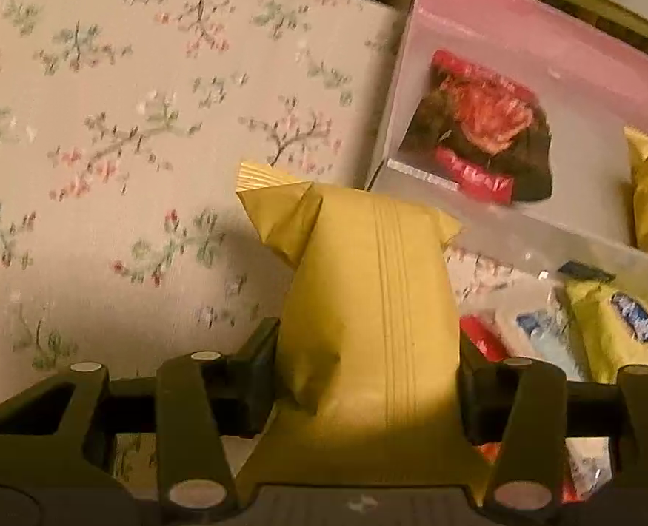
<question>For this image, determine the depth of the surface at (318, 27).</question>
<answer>Around 32.5 cm.</answer>
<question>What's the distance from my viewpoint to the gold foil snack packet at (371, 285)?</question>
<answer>That's 12.7 cm.</answer>
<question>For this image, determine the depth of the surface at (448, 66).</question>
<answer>Its depth is about 32.2 cm.</answer>
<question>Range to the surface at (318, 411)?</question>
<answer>I'd estimate 11.0 cm.</answer>
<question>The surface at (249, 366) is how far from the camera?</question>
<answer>I'd say 11.0 cm.</answer>
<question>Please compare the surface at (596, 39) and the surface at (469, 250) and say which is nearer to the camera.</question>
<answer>It looks like the surface at (469, 250) is nearer.</answer>
